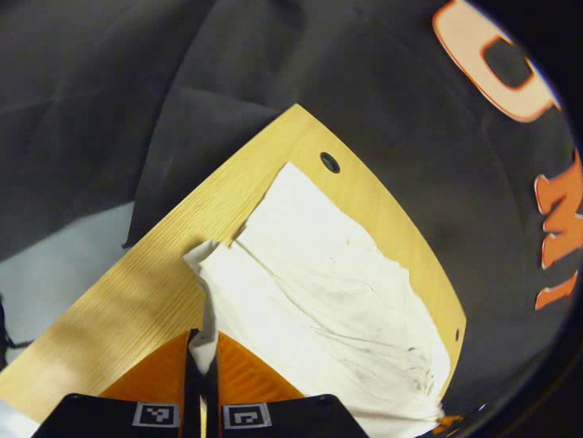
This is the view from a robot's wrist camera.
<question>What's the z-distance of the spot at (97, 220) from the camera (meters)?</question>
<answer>0.768 meters</answer>
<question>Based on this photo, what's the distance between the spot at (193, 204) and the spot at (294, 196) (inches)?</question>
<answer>6.6 inches</answer>
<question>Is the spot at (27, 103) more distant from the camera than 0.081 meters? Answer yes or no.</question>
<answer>Yes</answer>
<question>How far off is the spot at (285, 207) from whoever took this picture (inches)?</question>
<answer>14.3 inches</answer>
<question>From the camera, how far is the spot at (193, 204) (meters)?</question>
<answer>0.272 meters</answer>
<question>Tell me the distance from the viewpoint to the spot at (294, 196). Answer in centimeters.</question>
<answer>39.2 centimeters</answer>
